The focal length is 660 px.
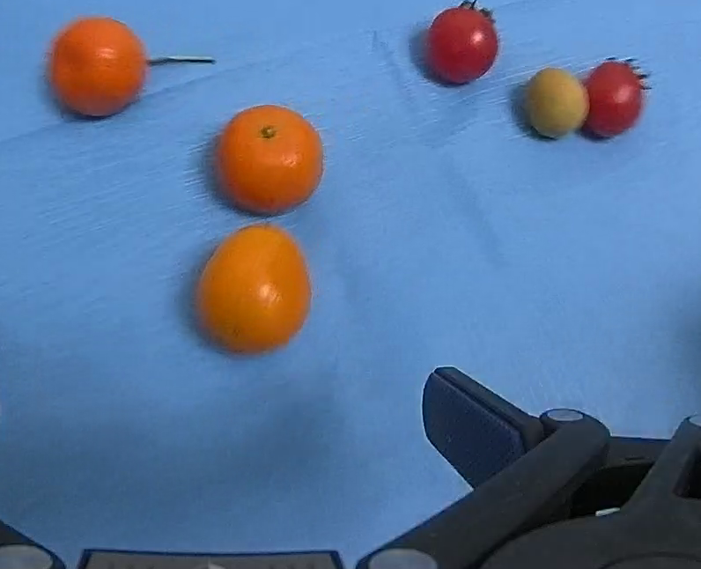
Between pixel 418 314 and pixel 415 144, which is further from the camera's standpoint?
pixel 415 144

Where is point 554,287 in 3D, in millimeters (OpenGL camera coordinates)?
(78, -2, -241)

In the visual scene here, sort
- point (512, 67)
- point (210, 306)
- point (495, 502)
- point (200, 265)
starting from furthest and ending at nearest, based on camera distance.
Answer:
1. point (512, 67)
2. point (200, 265)
3. point (210, 306)
4. point (495, 502)

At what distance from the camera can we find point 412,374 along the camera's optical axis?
22.0 cm

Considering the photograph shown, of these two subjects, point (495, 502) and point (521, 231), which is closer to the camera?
point (495, 502)

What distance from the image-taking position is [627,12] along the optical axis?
310 mm

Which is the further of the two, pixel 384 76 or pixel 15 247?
pixel 384 76

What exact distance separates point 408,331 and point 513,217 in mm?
64

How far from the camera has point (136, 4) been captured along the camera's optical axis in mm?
260

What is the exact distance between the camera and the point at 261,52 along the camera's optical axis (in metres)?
0.260

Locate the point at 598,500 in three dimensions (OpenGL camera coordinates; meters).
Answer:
(0.039, -0.033, -0.093)

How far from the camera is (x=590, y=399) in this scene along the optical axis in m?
0.226

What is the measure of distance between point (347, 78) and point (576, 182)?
0.105 meters

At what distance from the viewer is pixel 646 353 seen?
23.6cm

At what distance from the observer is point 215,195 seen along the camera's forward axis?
0.761 ft

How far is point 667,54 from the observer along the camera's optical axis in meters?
0.304

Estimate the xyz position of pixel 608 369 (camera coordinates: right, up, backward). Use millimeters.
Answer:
(98, -33, -232)

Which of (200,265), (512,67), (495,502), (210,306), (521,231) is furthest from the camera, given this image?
(512,67)

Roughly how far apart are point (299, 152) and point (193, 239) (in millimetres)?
48

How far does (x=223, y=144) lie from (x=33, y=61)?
0.099 m

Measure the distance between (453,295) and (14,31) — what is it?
0.704 ft

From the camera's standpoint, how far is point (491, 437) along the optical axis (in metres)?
0.114

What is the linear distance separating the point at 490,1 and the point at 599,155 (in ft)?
0.306
